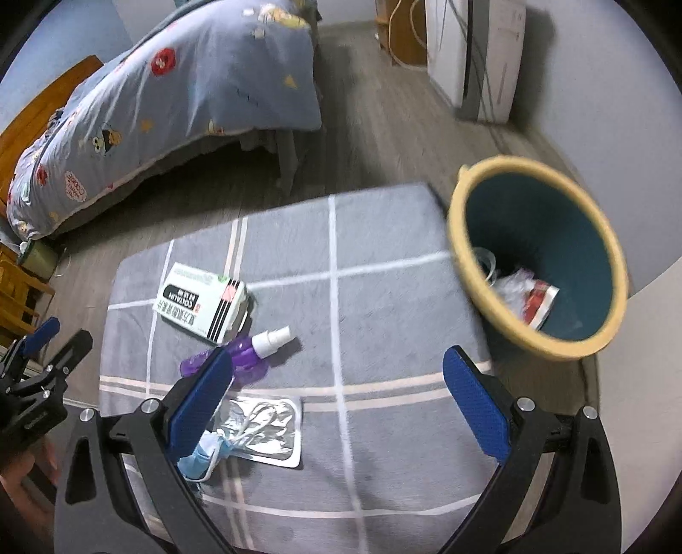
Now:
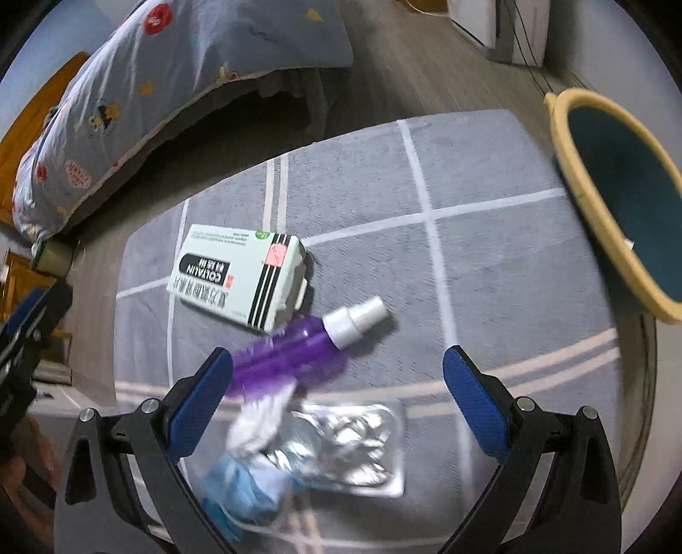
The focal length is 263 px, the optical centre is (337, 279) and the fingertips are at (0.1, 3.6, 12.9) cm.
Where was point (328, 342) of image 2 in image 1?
[254, 353]
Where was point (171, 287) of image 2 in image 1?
[156, 307]
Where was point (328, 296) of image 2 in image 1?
[260, 324]
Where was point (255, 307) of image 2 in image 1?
[212, 327]
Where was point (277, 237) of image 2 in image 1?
[231, 281]
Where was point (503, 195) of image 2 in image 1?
[393, 259]
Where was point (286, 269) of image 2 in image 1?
[234, 304]
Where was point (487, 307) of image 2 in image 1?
[366, 341]
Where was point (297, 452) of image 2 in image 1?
[230, 428]
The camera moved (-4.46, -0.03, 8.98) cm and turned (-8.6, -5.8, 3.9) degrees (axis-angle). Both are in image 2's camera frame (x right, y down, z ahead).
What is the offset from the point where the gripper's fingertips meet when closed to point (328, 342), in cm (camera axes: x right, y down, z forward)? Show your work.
Match in image 1: (254, 353)
Lens distortion: too large to triangulate
Depth by eye ~ 15.5 cm
Right of the camera = (x - centre x) * depth / focal length = (328 - 337) * 15.5 / 263 = -0.5 cm
Down from the camera = (y - centre y) * depth / focal length = (342 - 279) * 15.5 / 263 = 3.7 cm
Offset = (right, down, depth) - fingertips = (-0.5, 3.7, 15.5) - (0.1, 3.6, 12.9) = (-0.6, 0.1, 2.6) cm
Would closing now pinch that exact spot? no
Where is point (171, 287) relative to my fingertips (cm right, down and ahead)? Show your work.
Match in image 1: (156, 307)
Lens distortion: too large to triangulate
Depth by eye ~ 20.8 cm
Right of the camera ~ -15.3 cm
Down from the camera ~ 0.8 cm
Offset = (right, down, depth) - fingertips = (-15.3, 0.8, 20.8) - (0.1, 3.6, 12.9) = (-15.4, -2.8, 7.9) cm
Would closing now pinch that exact spot? no
